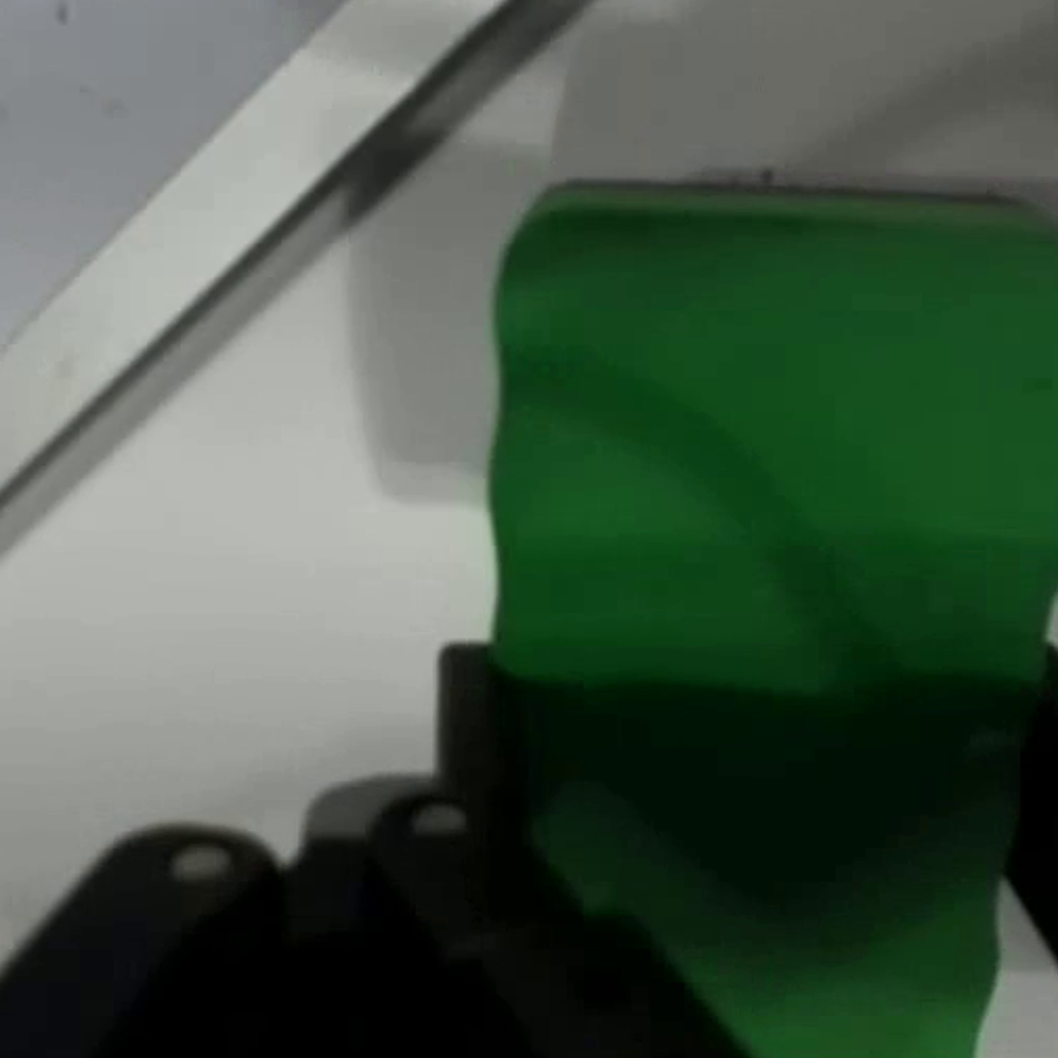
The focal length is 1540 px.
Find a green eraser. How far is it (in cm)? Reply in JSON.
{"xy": [798, 360], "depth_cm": 13.7}
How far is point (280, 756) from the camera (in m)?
0.220
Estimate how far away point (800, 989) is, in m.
0.156
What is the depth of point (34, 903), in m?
0.238
